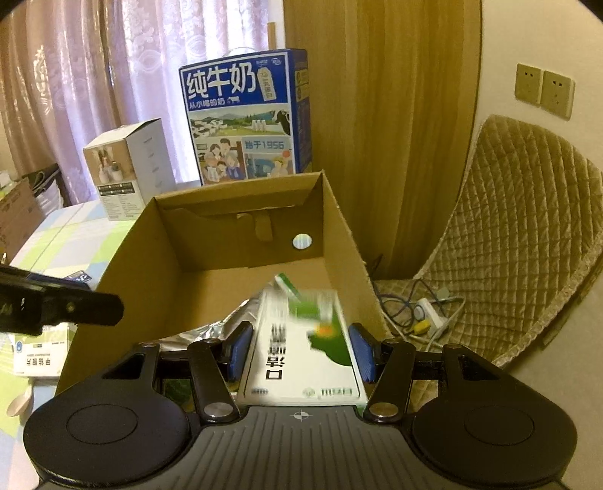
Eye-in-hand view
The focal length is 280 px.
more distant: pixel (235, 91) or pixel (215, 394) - Pixel (235, 91).
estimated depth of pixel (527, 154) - 39.3 cm.
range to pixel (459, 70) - 49.5 cm.
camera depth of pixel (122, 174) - 44.0 cm.
